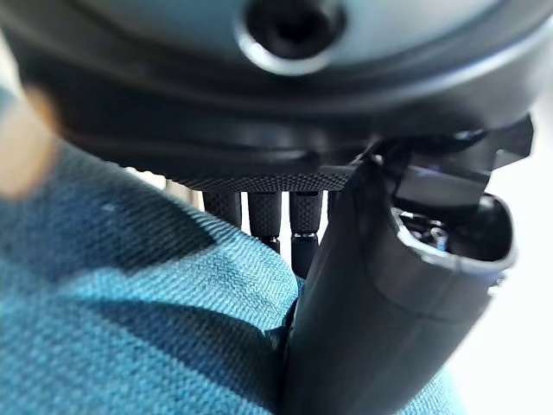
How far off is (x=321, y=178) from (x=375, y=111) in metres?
0.04

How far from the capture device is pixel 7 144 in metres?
0.07

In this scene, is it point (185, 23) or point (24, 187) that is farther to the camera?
point (24, 187)

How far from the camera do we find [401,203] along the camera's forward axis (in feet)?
0.20

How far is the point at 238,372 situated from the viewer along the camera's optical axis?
7.2 centimetres

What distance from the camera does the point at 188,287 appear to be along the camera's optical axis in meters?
0.07

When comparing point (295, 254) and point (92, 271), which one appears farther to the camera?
point (295, 254)

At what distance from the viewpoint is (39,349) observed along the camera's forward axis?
0.05 meters

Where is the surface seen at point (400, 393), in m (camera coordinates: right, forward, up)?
(0.030, 0.071, -0.047)

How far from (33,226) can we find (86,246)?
0.01m

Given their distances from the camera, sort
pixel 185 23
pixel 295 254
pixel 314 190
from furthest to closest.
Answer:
1. pixel 295 254
2. pixel 314 190
3. pixel 185 23

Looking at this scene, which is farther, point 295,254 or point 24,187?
point 295,254

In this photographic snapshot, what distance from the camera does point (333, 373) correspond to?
7.0 cm

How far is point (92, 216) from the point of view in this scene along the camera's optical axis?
0.07 meters

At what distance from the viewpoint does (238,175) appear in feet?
0.24

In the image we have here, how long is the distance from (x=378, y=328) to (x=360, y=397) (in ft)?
0.08

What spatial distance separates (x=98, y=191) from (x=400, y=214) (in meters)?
0.08

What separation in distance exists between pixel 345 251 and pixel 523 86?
0.05m

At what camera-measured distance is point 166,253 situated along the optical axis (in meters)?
0.08

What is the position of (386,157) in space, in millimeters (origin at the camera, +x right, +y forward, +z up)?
(23, 63, 14)

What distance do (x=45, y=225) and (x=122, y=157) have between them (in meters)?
0.03

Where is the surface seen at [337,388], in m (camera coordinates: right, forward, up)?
(0.013, 0.071, -0.046)

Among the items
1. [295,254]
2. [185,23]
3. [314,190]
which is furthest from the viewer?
[295,254]
